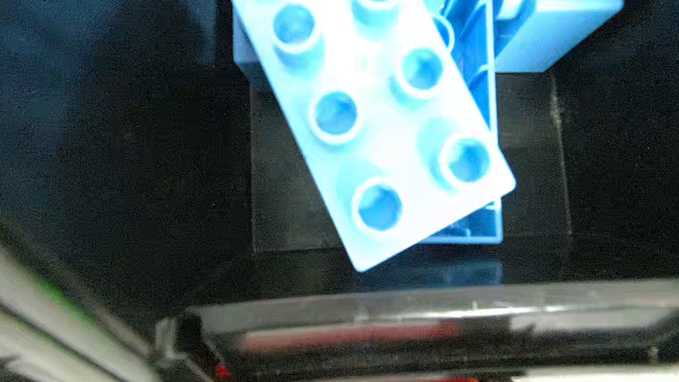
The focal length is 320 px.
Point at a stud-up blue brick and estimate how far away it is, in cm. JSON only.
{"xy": [397, 145], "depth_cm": 5.6}
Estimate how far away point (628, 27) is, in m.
0.078
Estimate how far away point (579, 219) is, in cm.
9.7
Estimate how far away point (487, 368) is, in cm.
6.0
